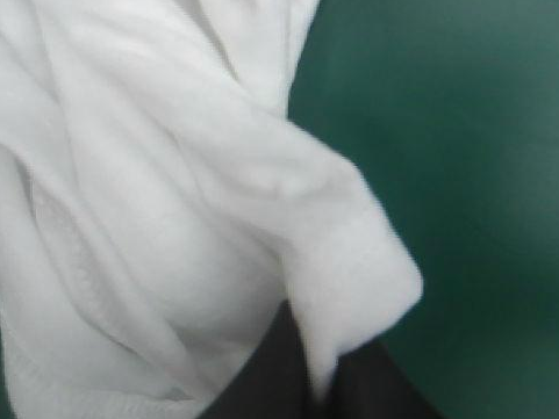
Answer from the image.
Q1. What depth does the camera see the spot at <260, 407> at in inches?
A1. 3.1 in

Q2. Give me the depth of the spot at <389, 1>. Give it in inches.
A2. 4.6 in

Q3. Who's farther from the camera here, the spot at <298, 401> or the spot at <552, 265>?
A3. the spot at <552, 265>

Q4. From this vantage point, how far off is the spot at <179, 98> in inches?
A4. 4.7 in

